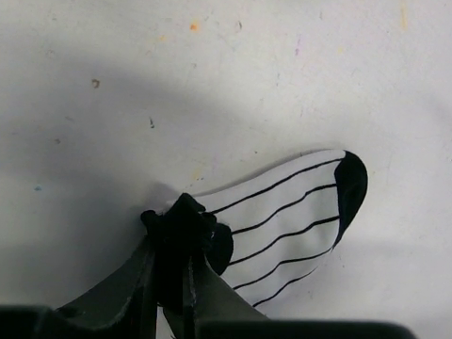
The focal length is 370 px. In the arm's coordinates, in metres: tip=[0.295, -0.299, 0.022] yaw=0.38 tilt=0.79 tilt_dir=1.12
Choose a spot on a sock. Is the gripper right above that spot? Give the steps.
Sock: pixel (288, 215)
Spot straight below the gripper: (157, 233)
Offset right in the image: about 0.080 m
Offset up in the image: about -0.010 m (as if seen from straight overhead; perspective puts the point's pixel above the landing spot)
Image right, in the arm's axes = (cos(yaw), sin(yaw)) = (cos(0.38), sin(0.38)) = (0.929, 0.371)
Image up, in the arm's axes = (-sin(yaw), cos(yaw)) = (-0.371, 0.929)
Move = offset right * image right + offset up * image up = 0.080 * (0.929, 0.371) + (-0.010) * (-0.371, 0.929) = (0.078, 0.020) m
Goal = tip + move = (0.295, -0.299) + (0.078, 0.020) = (0.373, -0.279) m
Length of the move = sqrt(0.078^2 + 0.020^2) = 0.081 m
Lined up (within 0.02 m)? 0.081 >= 0.02, so no
